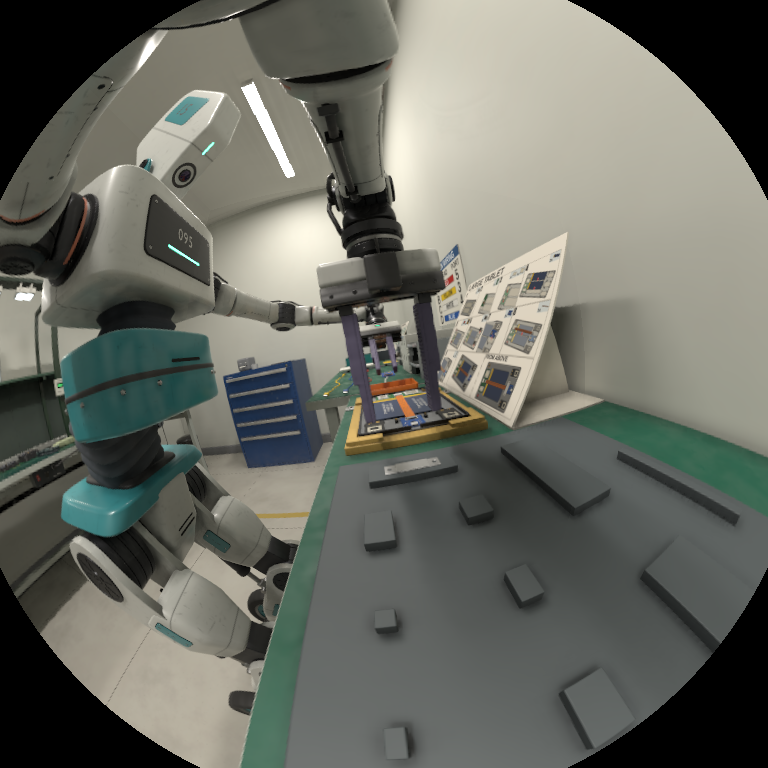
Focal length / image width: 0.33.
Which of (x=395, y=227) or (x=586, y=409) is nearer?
(x=395, y=227)

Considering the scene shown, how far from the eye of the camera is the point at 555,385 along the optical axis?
381mm

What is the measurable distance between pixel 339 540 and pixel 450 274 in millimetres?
996

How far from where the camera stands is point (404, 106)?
2.482ft

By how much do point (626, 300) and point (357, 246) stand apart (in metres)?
0.37

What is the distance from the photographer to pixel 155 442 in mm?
313

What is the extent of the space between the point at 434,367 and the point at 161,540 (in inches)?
20.07

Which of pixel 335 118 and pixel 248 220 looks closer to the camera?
pixel 335 118

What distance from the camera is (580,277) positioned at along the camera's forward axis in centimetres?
31.6

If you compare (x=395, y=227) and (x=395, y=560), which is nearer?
(x=395, y=560)

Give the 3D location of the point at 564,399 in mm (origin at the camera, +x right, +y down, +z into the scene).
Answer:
(301, 26, 354)

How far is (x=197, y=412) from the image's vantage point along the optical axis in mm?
2427

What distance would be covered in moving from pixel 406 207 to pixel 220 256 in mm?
2132

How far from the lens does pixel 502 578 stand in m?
0.10

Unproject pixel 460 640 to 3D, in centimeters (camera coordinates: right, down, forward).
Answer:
(3.4, 11.4, 6.9)

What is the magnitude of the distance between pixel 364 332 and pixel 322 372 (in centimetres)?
180.5

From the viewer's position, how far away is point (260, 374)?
1925mm

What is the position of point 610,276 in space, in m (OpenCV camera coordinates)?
(0.336, -0.159, 0.251)

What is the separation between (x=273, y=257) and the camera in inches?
87.98

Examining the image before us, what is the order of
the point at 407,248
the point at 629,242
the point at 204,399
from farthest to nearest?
the point at 407,248, the point at 204,399, the point at 629,242

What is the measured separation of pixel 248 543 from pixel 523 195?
3.093 feet

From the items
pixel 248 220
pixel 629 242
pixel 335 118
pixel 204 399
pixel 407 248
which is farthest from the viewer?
pixel 248 220

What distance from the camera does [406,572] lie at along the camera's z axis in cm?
12.1
